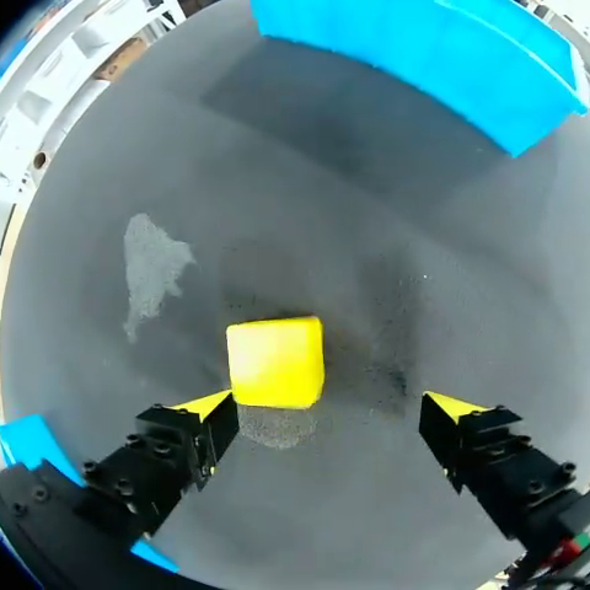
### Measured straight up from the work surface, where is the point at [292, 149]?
0.000 m

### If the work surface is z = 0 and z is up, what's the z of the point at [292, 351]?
0.032 m

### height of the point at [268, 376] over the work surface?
0.032 m

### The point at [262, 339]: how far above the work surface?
0.031 m

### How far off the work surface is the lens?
0.117 m

